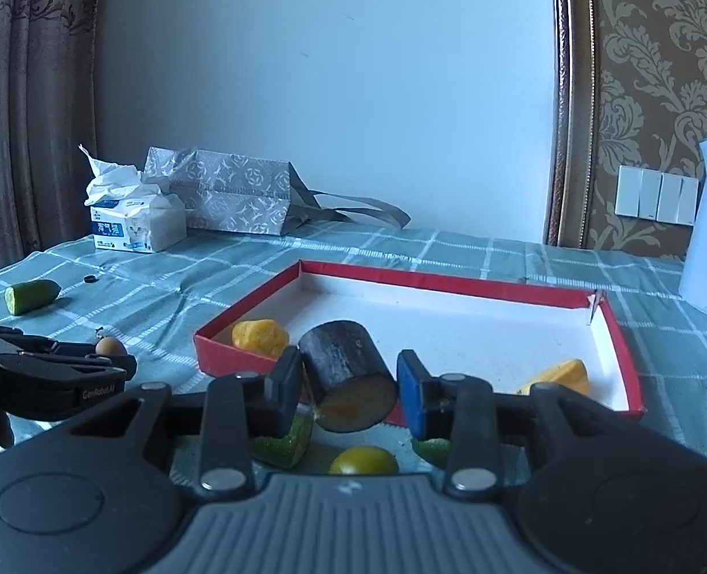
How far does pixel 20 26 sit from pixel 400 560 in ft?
4.123

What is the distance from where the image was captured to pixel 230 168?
65.0 cm

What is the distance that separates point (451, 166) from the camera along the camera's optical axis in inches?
31.66

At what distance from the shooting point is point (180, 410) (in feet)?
0.277

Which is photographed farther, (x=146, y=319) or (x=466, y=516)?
(x=146, y=319)

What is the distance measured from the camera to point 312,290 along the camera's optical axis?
18.13 inches

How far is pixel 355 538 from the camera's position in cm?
4.8

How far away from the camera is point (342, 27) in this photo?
2.575 ft

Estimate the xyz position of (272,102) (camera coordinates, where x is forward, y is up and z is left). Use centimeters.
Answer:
(89.5, 41.8, 18.5)

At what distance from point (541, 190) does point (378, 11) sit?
1.608 ft

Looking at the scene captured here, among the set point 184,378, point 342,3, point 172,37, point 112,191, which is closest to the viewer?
point 184,378

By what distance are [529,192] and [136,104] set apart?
3.433ft

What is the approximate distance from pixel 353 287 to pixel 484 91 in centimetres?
52.7

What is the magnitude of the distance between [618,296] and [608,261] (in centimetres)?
15.3

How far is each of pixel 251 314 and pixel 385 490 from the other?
333 millimetres

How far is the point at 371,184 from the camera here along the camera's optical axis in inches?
34.57

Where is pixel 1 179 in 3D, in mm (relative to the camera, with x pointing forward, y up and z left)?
(719, 230, 820)

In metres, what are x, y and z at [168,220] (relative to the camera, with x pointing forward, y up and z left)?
(0.597, 0.097, 0.279)

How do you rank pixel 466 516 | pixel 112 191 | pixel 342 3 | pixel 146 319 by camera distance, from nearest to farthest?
pixel 466 516 → pixel 146 319 → pixel 112 191 → pixel 342 3

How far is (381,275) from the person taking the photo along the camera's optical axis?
0.440 meters

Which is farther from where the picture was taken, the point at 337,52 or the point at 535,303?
the point at 337,52

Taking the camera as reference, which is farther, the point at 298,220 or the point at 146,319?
the point at 298,220

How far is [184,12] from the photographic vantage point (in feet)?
2.894
